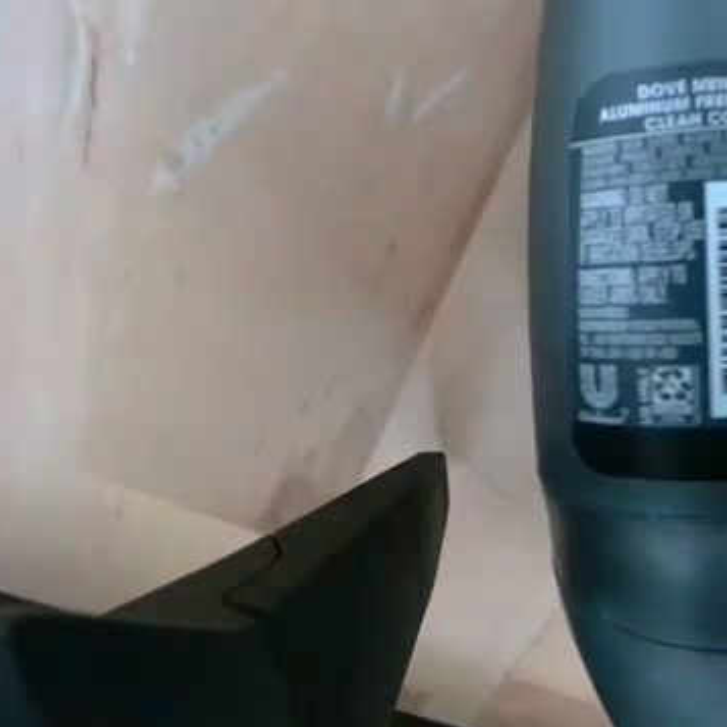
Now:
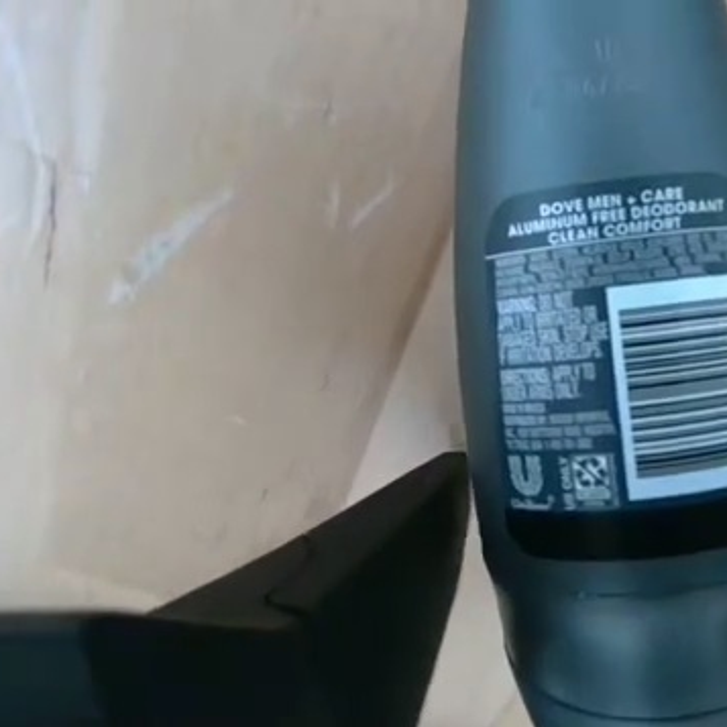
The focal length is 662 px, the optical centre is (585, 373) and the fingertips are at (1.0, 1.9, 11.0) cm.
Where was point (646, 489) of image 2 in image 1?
out of view
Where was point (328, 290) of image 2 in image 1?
[384, 189]
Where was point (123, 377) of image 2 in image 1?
[161, 275]
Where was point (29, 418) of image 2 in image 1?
[62, 315]
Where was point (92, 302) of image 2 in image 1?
[131, 190]
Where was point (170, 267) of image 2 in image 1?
[215, 154]
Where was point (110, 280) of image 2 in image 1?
[152, 166]
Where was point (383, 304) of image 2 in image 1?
[442, 208]
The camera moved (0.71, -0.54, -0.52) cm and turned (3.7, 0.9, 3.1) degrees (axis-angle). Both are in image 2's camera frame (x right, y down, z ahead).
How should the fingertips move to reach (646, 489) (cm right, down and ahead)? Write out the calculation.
Match in image 1: out of view, so can't triangulate
Depth ≈ 6.8 cm
Right of the camera = (x - centre x) · depth / focal length = (646 - 585) · 6.8 / 662 = 0.6 cm
Down from the camera = (y - centre y) · depth / focal length = (489 - 373) · 6.8 / 662 = 1.2 cm
Offset = (right, down, depth) - fingertips = (0.6, 1.2, 6.8) - (1.0, 1.9, 11.0) = (-0.4, -0.7, -4.2) cm
Between the fingers? no
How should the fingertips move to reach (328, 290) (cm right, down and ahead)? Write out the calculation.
Match in image 1: (384, 189)
Lens distortion: small
Corrected for the turn = (384, 189) rotated by (-3.7, -0.9, -3.1) degrees = (367, 245)
Parallax in y = 245 - 290 = -45 px
Pixels from centre = 245 - 373 = -128 px
Depth = (focal length · move down - pixels from centre · move ahead) / parallax = (662 · (-0.54) - (-128) · (-0.52)) / (-45) = (-357.48 - 66.56) / (-45) = -424.04 / (-45) = 9.4 cm
Right of the camera = (x - centre x) · depth / focal length = (328 - 585) · 9.4 / 662 = -3.6 cm
Down from the camera = (y - centre y) · depth / focal length = (290 - 373) · 9.4 / 662 = -1.2 cm
Offset = (right, down, depth) - fingertips = (-3.6, -1.2, 9.4) - (1.0, 1.9, 11.0) = (-4.6, -3.1, -1.6) cm
Between the fingers? no
